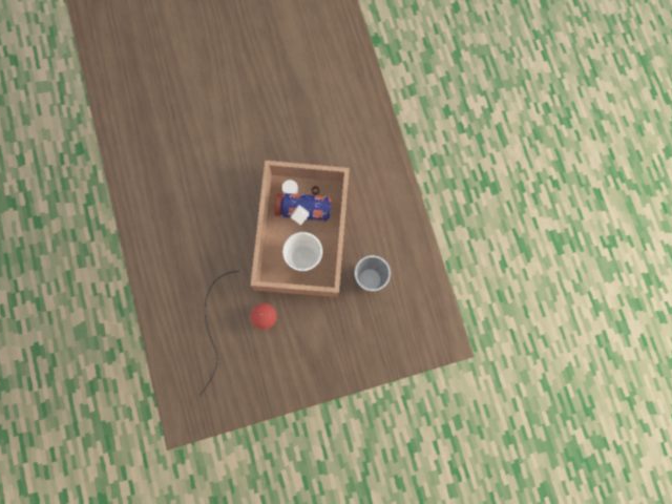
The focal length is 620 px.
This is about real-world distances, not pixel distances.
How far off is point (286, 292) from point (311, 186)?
0.892ft

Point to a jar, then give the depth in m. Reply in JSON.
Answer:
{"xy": [307, 202], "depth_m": 1.459}

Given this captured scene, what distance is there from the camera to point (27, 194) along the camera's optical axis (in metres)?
2.386

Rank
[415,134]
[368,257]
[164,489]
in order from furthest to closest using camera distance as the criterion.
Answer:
1. [415,134]
2. [164,489]
3. [368,257]

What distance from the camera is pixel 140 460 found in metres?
2.192

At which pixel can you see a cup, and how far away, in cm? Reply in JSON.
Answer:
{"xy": [372, 273], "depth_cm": 148.8}

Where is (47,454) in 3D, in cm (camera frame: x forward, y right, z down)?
(219.2, -100.1, 70.2)

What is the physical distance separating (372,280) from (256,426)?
3.262ft

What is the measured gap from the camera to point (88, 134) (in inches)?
96.09

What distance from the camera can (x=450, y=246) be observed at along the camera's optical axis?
2.373 meters

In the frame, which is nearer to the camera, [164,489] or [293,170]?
[293,170]

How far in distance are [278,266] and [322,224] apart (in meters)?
0.149

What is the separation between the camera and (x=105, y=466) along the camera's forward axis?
2.186 metres

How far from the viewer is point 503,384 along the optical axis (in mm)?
2265

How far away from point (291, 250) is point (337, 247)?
11.4 centimetres

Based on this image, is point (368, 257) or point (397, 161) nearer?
point (368, 257)

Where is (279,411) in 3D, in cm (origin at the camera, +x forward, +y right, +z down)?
(142.1, -12.9, 36.5)

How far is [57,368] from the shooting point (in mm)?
2253

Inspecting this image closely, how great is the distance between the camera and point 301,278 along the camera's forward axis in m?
1.483
